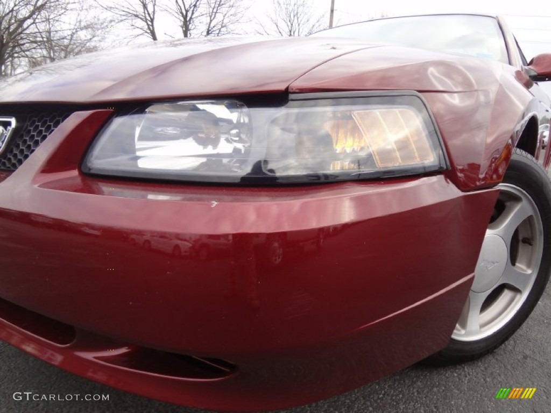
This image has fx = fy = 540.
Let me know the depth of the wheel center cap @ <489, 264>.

132 cm or so.

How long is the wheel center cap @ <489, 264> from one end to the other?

About 15 cm, I think.

